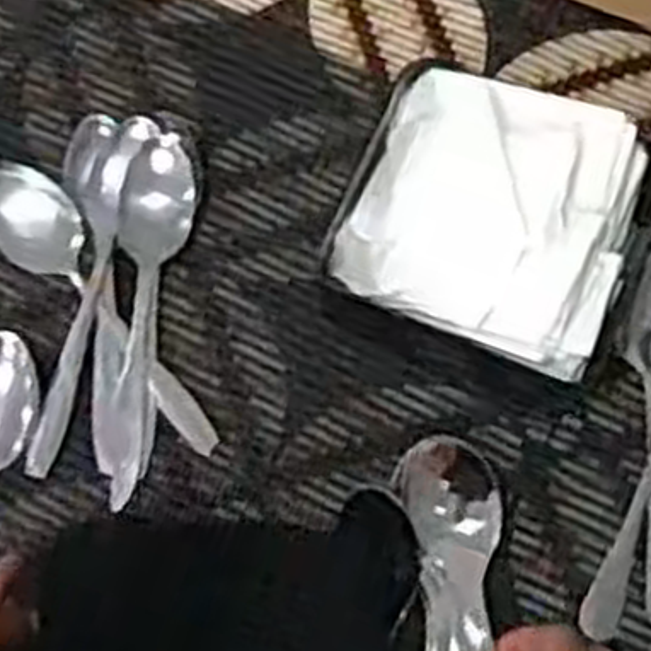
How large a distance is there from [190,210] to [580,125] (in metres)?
0.19

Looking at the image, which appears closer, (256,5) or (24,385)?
(24,385)

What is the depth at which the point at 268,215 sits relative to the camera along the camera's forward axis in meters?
0.65

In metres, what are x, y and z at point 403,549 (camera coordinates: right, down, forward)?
(0.034, 0.098, 0.588)

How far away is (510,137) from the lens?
55.7 centimetres

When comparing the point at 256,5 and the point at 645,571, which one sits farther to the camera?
the point at 256,5

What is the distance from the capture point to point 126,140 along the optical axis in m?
0.63

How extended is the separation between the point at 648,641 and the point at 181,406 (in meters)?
0.23

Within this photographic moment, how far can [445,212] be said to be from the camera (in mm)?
563

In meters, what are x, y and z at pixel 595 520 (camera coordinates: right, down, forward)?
(0.121, 0.087, 0.599)

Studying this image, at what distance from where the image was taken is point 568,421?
24.16 inches

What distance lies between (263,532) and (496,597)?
4.21 inches

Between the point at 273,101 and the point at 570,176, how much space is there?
18.1 centimetres

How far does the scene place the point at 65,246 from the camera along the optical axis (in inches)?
24.74

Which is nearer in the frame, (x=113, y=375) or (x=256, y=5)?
(x=113, y=375)

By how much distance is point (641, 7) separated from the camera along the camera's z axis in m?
0.65

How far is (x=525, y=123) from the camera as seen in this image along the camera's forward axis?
560 mm

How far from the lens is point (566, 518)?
60.1 centimetres

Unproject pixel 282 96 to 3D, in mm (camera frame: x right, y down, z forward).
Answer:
(-22, -115, 665)

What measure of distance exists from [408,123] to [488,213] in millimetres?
66

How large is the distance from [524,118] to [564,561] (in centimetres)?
19.7
